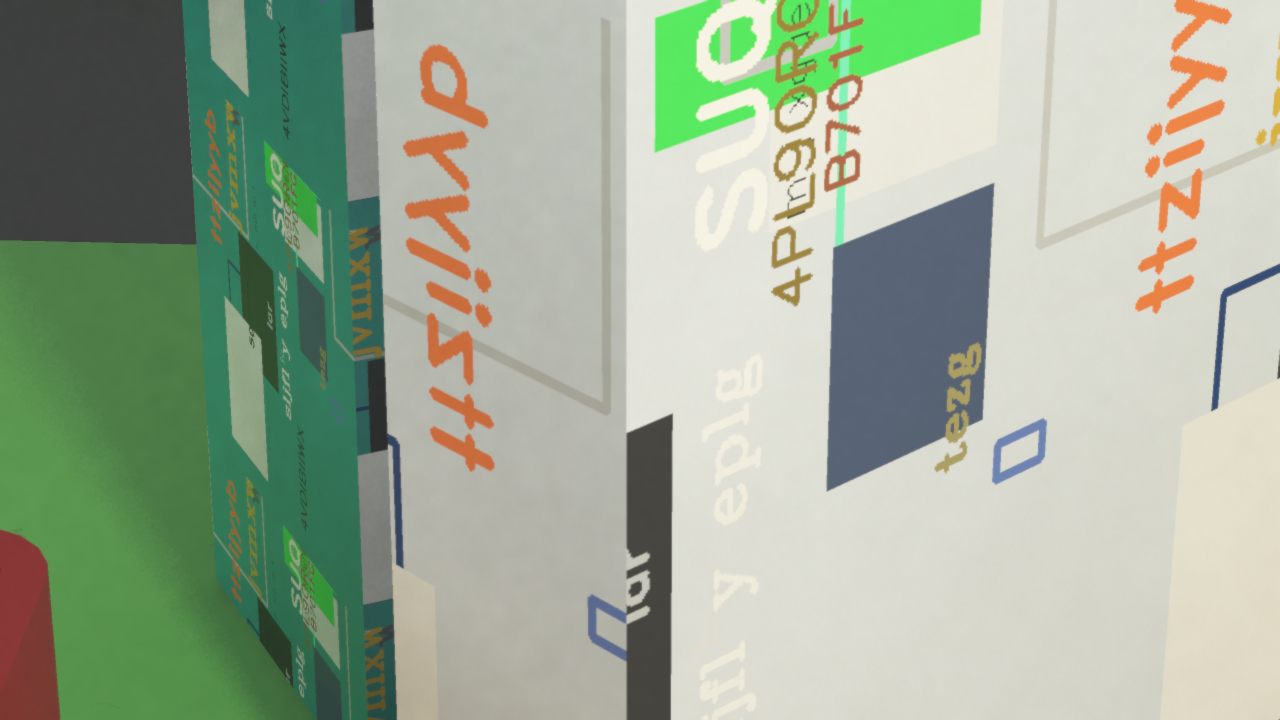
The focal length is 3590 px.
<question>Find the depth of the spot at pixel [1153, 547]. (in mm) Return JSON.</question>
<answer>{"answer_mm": 602}</answer>
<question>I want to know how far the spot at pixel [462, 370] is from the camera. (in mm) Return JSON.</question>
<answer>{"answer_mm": 525}</answer>
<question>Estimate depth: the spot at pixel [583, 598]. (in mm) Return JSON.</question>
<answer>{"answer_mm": 520}</answer>
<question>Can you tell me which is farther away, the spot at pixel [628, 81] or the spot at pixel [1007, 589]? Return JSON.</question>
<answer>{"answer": "spot at pixel [1007, 589]"}</answer>
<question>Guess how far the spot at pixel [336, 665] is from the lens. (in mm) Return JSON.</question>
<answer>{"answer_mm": 632}</answer>
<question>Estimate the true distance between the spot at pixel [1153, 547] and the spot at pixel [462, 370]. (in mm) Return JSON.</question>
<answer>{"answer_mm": 139}</answer>
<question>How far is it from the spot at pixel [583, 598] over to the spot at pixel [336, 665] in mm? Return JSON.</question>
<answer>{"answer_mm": 122}</answer>
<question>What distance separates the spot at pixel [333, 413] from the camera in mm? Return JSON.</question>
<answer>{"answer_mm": 605}</answer>
